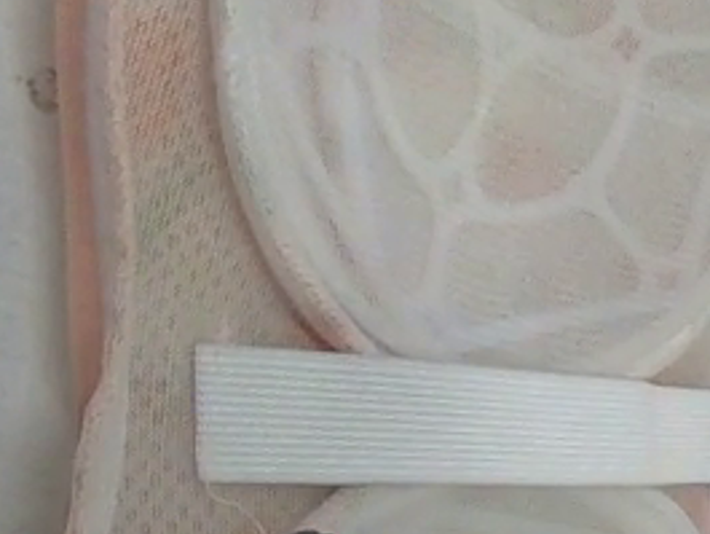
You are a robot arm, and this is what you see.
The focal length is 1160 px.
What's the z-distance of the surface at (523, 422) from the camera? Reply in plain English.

In this image, the depth of the surface at (523, 422) is roughly 22.4 centimeters.

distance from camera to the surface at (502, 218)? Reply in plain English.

The range from the camera to the surface at (502, 218) is 23.7 centimeters.

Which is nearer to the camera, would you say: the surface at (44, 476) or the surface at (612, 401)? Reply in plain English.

Of the surface at (44, 476) and the surface at (612, 401), the lower depth value goes to the surface at (44, 476).

